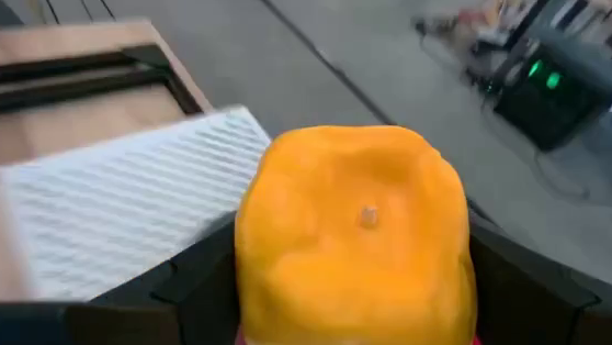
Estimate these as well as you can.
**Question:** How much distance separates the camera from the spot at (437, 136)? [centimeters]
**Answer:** 204.2 cm, roughly.

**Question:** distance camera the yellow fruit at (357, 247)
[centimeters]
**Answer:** About 8.8 cm.

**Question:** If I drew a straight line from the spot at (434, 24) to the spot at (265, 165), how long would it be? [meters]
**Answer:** Approximately 3.362 m.

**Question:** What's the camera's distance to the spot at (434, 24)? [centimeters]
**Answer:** Close to 300.8 cm.

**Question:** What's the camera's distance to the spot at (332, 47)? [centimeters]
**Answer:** Estimated at 234.6 cm.

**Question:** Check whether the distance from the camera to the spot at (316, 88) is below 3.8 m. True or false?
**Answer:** True.

